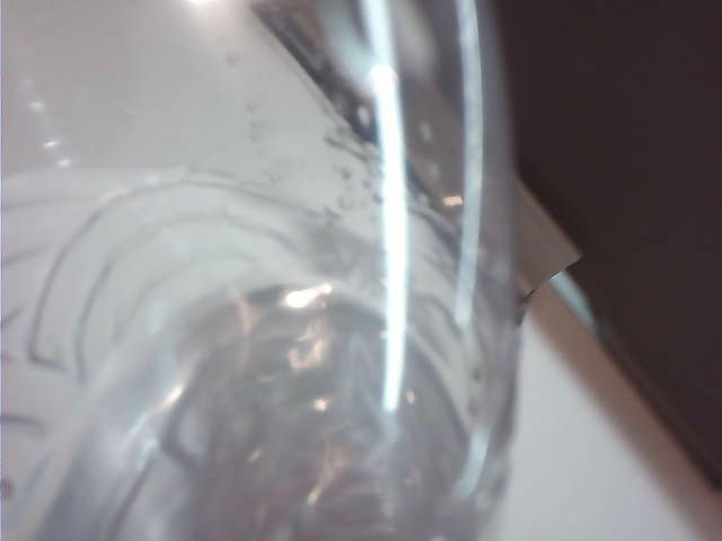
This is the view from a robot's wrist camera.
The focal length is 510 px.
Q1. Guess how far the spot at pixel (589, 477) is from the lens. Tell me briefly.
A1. It's about 40.4 cm away.

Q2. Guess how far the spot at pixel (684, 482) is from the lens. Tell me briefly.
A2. It's about 52.9 cm away.

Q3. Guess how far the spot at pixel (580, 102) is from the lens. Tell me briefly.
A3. It's about 48.2 cm away.

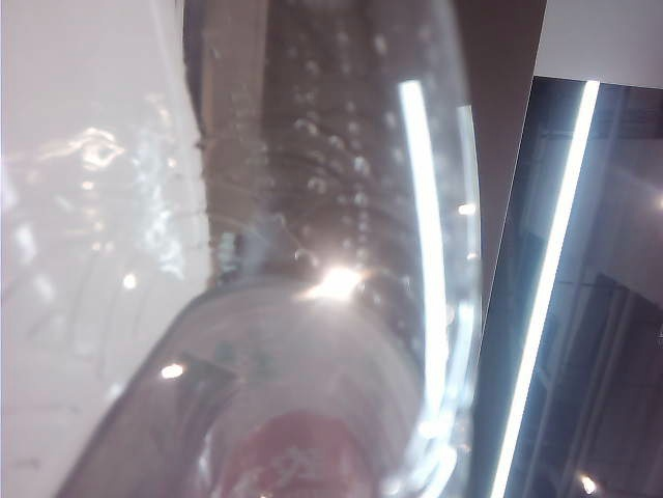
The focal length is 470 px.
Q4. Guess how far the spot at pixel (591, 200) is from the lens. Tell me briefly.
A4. It's about 243.5 cm away.

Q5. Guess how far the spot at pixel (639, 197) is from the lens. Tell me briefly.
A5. It's about 238.5 cm away.

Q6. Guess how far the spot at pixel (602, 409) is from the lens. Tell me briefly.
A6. It's about 269.2 cm away.

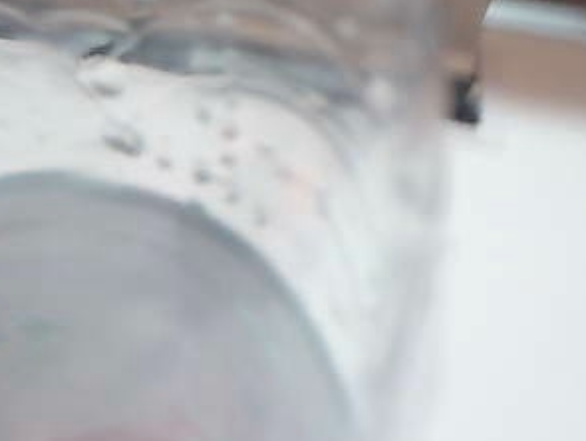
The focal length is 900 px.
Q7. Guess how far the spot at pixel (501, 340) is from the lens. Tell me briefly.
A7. It's about 35.9 cm away.

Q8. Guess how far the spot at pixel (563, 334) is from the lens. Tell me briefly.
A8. It's about 36.7 cm away.

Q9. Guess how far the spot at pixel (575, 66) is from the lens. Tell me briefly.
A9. It's about 57.2 cm away.

